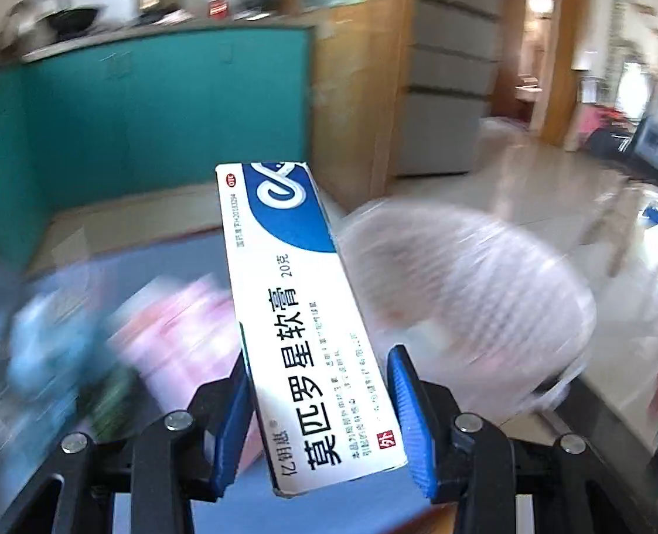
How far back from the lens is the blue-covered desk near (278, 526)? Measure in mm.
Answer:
Its depth is about 175 mm.
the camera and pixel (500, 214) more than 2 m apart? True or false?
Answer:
false
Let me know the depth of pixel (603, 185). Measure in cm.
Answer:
I'd say 234.6 cm.
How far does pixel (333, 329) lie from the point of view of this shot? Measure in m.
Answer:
Around 0.113 m.
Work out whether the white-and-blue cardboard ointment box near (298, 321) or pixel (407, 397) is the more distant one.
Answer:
The white-and-blue cardboard ointment box near (298, 321) sits farther back.
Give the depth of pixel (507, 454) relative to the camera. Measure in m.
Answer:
0.062 m.
